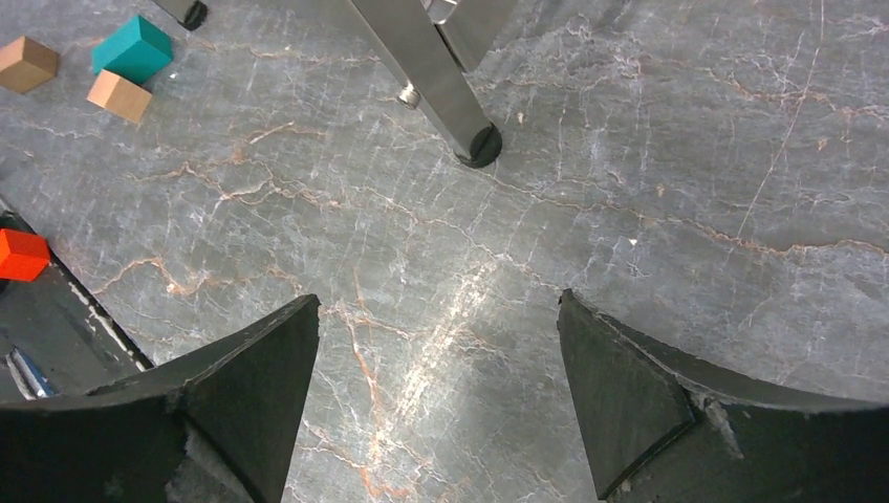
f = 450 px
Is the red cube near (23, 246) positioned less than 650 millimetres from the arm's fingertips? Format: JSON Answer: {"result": true}
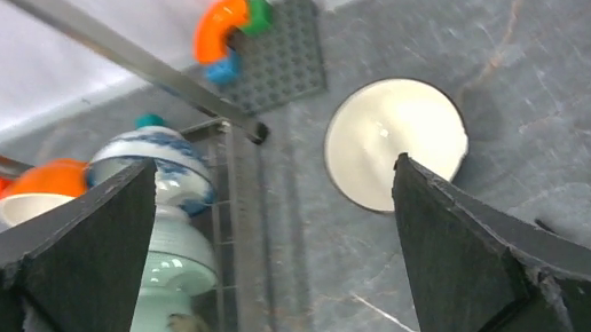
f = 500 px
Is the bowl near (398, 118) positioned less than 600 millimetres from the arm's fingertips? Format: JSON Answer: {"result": true}
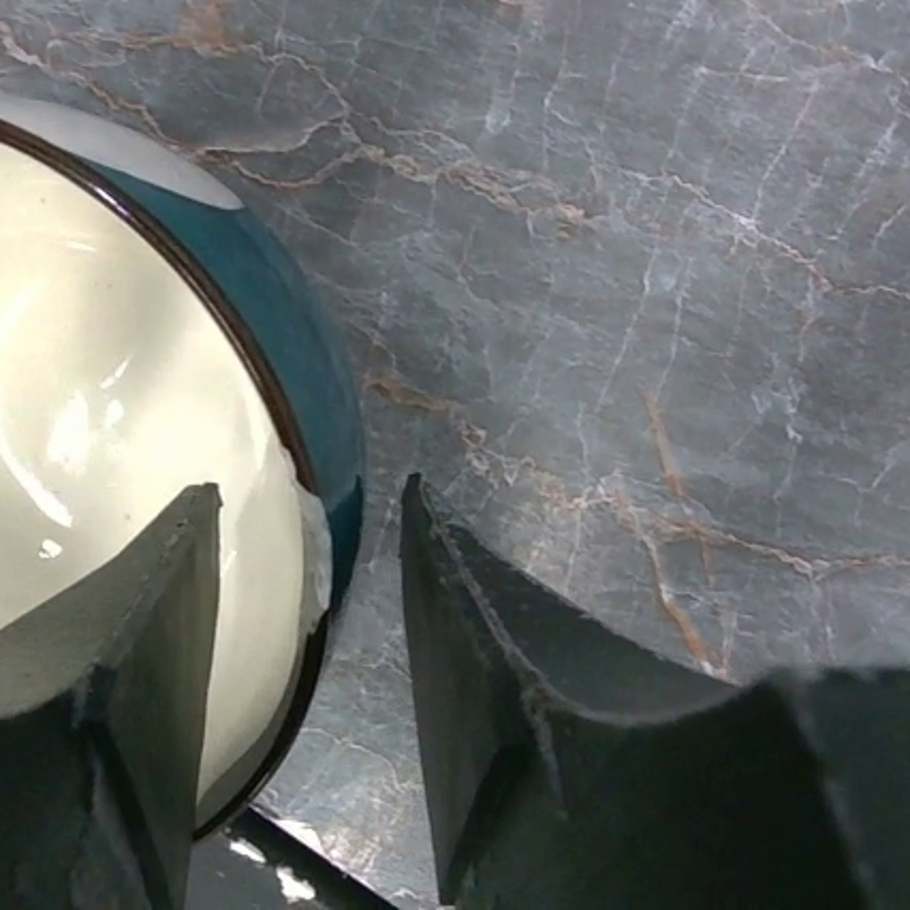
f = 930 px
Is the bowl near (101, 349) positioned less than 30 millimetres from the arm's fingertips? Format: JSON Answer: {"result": false}
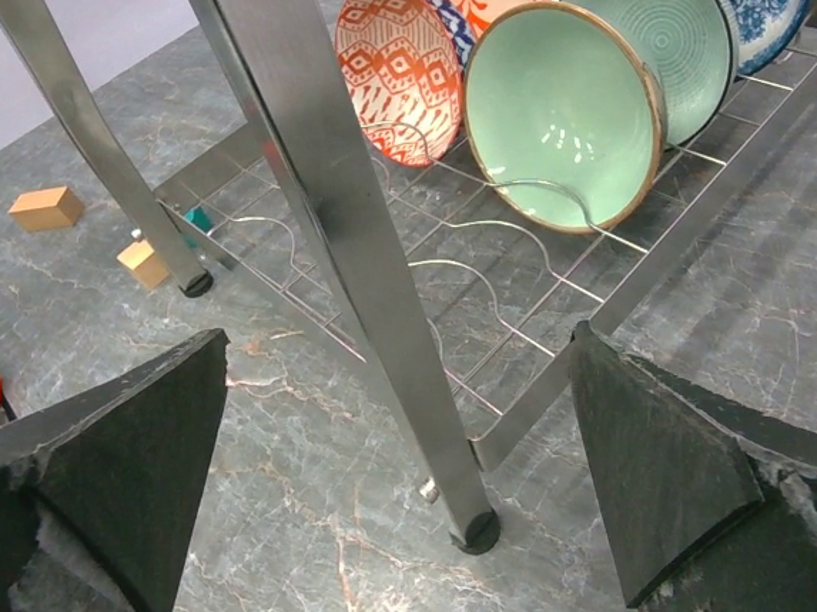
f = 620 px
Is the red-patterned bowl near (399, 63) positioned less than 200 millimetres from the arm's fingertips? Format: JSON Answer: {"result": false}
